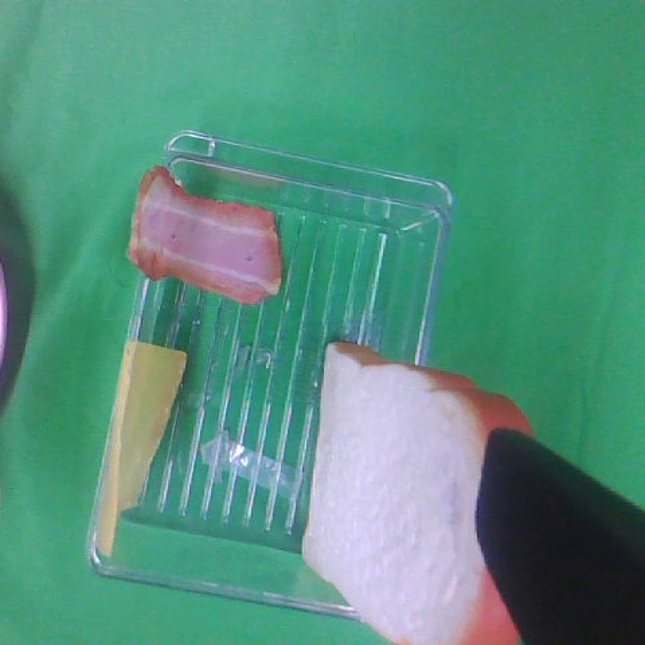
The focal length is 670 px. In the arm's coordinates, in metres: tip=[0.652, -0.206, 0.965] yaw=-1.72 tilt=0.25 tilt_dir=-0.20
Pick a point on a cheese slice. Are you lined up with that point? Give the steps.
Cheese slice: at (151, 372)
Going straight down, the gripper lands at: (227, 309)
Offset right in the image: about -0.036 m
Offset up in the image: about -0.027 m
Image right, in the arm's axes = (cos(yaw), sin(yaw)) = (cos(-1.72), sin(-1.72)) = (-0.149, -0.989)
Image up, in the arm's axes = (-sin(yaw), cos(yaw)) = (0.989, -0.149)
Move = offset right * image right + offset up * image up = -0.036 * (-0.149, -0.989) + (-0.027) * (0.989, -0.149) = (-0.021, 0.040) m
Goal = tip + move = (0.652, -0.206) + (-0.021, 0.040) = (0.631, -0.166) m
Length of the move = sqrt((-0.021)^2 + 0.040^2) = 0.045 m
Lined up (within 0.02 m)? 0.045 >= 0.02, so no
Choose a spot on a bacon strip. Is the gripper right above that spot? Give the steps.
Bacon strip: at (219, 245)
Going straight down, the gripper lands at: (227, 309)
Offset right in the image: about -0.004 m
Offset up in the image: about 0.034 m
Image right, in the arm's axes = (cos(yaw), sin(yaw)) = (cos(-1.72), sin(-1.72)) = (-0.149, -0.989)
Image up, in the arm's axes = (-sin(yaw), cos(yaw)) = (0.989, -0.149)
Move = offset right * image right + offset up * image up = -0.004 * (-0.149, -0.989) + 0.034 * (0.989, -0.149) = (0.034, -0.001) m
Goal = tip + move = (0.652, -0.206) + (0.034, -0.001) = (0.686, -0.207) m
Length of the move = sqrt(0.034^2 + (-0.001)^2) = 0.034 m
Lined up (within 0.02 m)? 0.034 >= 0.02, so no
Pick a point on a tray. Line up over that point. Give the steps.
Tray: at (219, 518)
Going straight down, the gripper lands at: (227, 309)
Offset right in the image: about -0.003 m
Offset up in the image: about -0.105 m
Image right, in the arm's axes = (cos(yaw), sin(yaw)) = (cos(-1.72), sin(-1.72)) = (-0.149, -0.989)
Image up, in the arm's axes = (-sin(yaw), cos(yaw)) = (0.989, -0.149)
Move = offset right * image right + offset up * image up = -0.003 * (-0.149, -0.989) + (-0.105) * (0.989, -0.149) = (-0.103, 0.019) m
Goal = tip + move = (0.652, -0.206) + (-0.103, 0.019) = (0.549, -0.187) m
Length of the move = sqrt((-0.103)^2 + 0.019^2) = 0.105 m
Lined up to begin with (within 0.02 m)? 0.105 >= 0.02, so no
